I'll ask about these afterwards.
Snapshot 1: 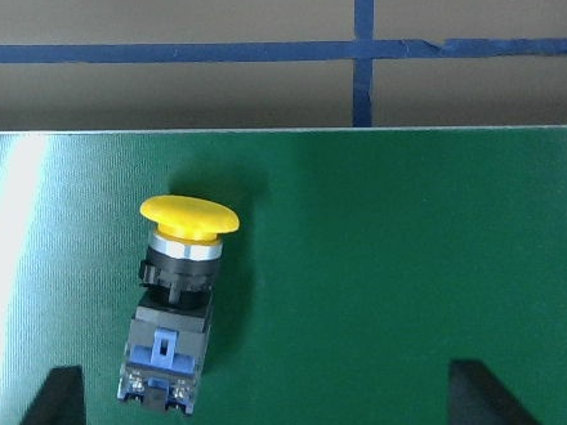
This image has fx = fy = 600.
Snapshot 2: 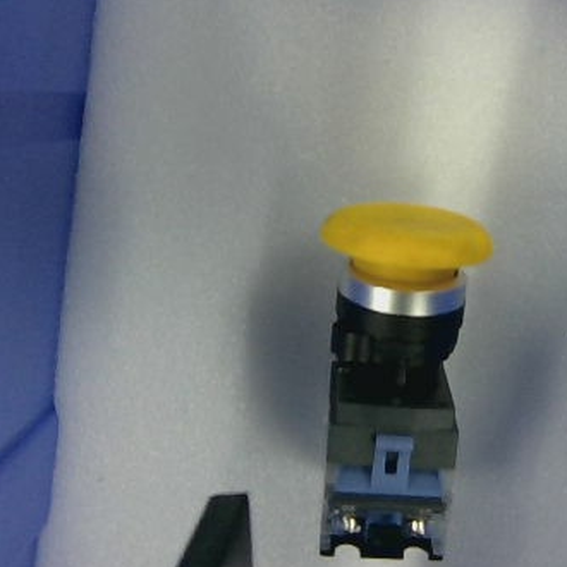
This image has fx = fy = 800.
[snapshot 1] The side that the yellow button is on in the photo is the left.
